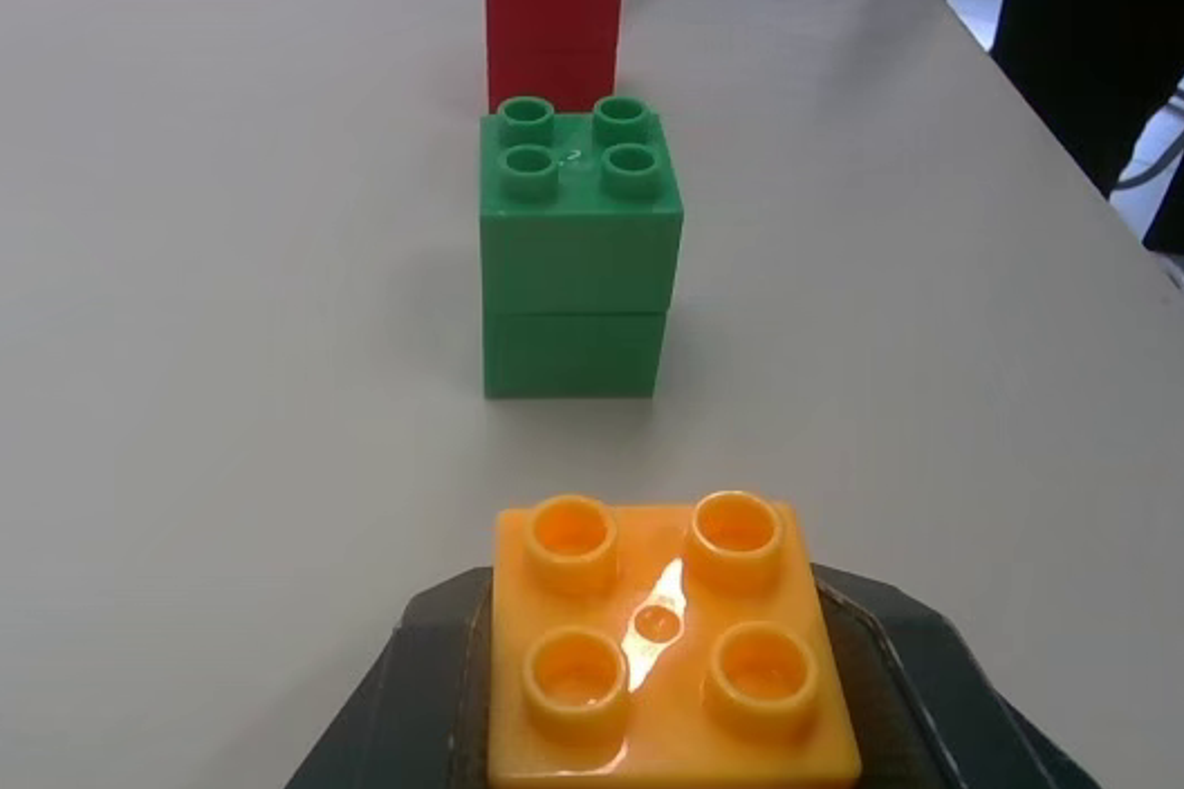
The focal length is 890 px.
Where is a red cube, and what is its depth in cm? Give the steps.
Position in the image: (555, 39)
Edge pixels: (487, 50), (615, 50)
Apparent size = 615 - 487 = 128 px
Physical size ≈ 3.0 cm
Distance = focal length × physical size / apparent size = 890 × 3.0 / 128 = 20.9 cm
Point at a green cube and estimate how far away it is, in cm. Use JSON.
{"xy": [577, 247], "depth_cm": 14.0}
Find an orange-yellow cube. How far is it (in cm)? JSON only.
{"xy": [662, 707], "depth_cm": 7.6}
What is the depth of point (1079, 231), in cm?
19.6
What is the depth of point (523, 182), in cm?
13.5
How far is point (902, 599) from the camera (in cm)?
8.0
